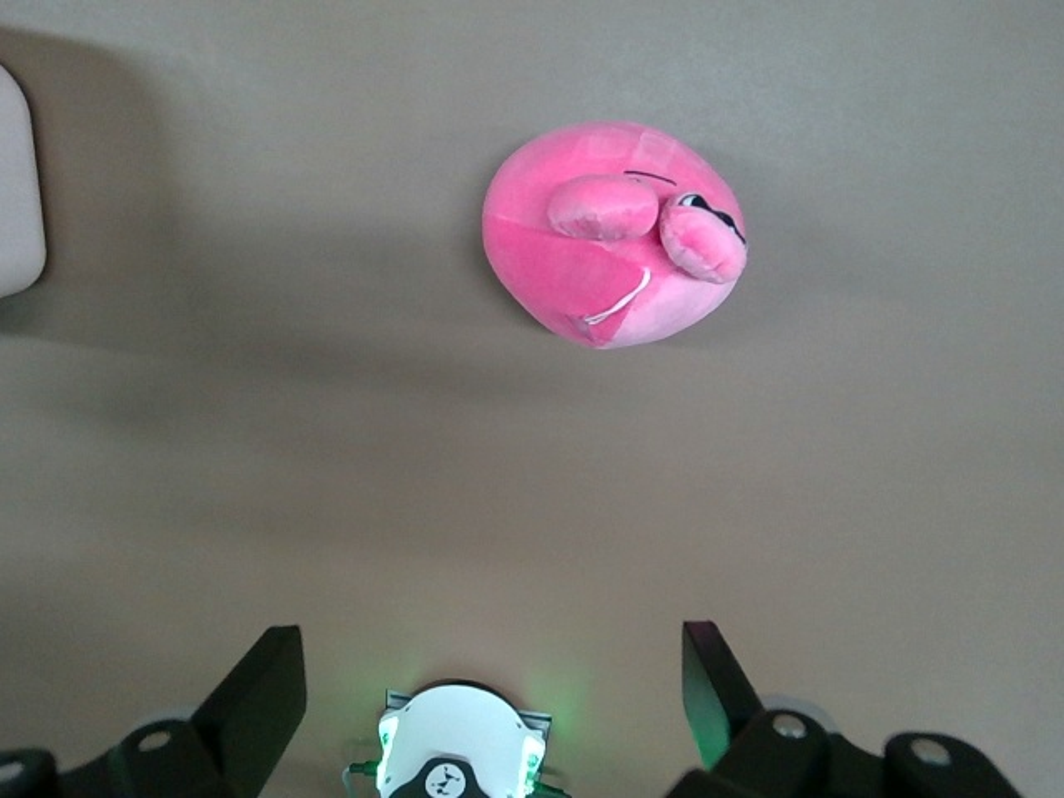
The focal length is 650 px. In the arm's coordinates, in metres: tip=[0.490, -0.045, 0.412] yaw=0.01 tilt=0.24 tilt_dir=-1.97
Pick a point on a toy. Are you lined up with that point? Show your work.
Toy: pixel (615, 233)
Where the gripper would land: (564, 311)
Error right in the picture: about 0.036 m
Error up in the picture: about 0.081 m
Picture right, in the arm's axes = (cos(yaw), sin(yaw)) = (cos(0.01), sin(0.01)) = (1.000, 0.010)
Picture up, in the arm's axes = (-sin(yaw), cos(yaw)) = (-0.010, 1.000)
Move = error right * picture right + error up * picture up = 0.036 * (1.000, 0.010) + 0.081 * (-0.010, 1.000) = (0.035, 0.081) m
New position = tip + move = (0.490, -0.045) + (0.035, 0.081) = (0.525, 0.036) m
Length of the move = sqrt(0.035^2 + 0.081^2) = 0.088 m
Lined up (within 0.02 m)? 0.088 >= 0.02, so no
